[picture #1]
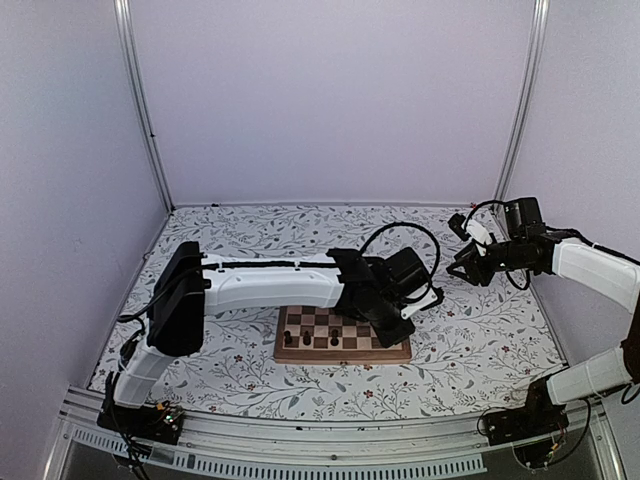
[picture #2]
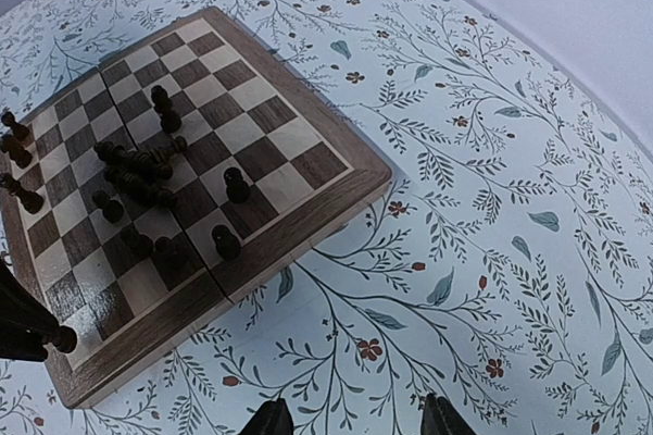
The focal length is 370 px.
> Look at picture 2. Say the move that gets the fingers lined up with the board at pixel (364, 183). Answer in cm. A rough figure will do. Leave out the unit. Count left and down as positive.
-1, 0
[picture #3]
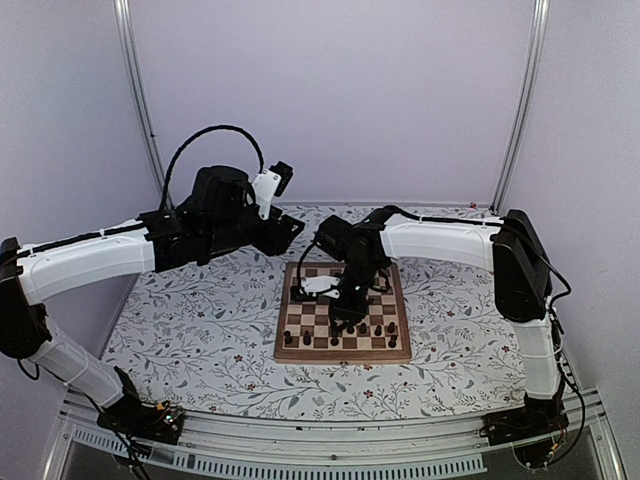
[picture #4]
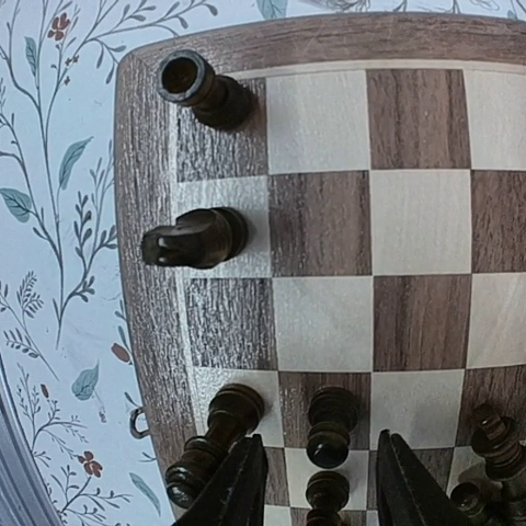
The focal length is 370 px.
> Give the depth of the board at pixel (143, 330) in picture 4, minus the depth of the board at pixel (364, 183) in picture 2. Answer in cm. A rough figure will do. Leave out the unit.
-14
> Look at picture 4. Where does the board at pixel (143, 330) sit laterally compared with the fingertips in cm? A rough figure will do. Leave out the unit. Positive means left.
6
